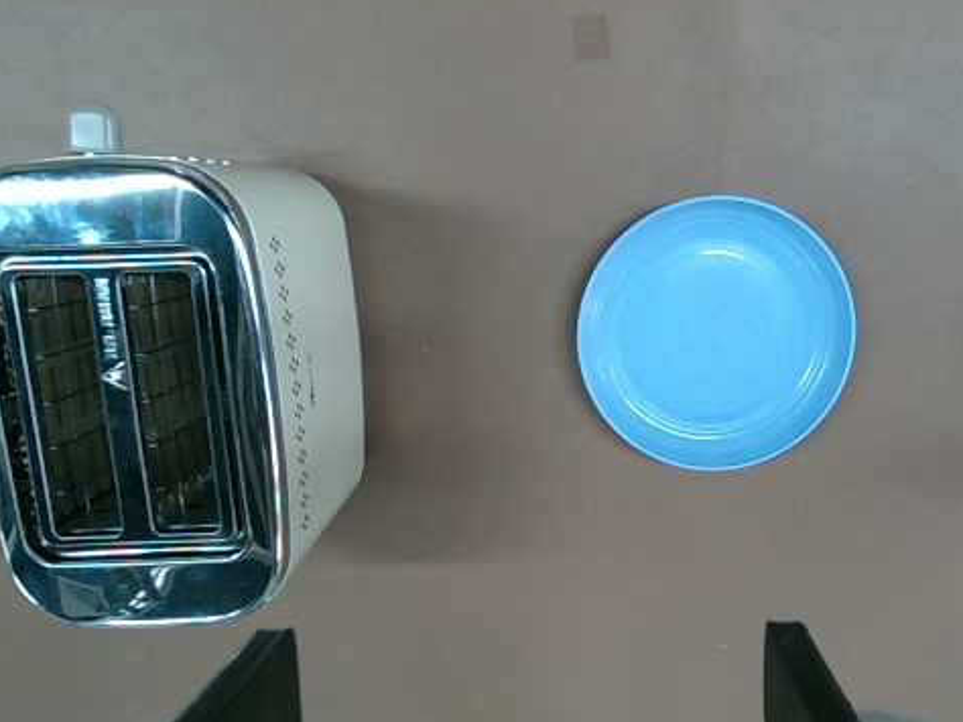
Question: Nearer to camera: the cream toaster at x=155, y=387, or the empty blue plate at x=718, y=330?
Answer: the cream toaster

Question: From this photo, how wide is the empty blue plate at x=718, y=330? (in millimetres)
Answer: around 201 millimetres

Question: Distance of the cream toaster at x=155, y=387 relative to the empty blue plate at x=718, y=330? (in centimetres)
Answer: around 36 centimetres

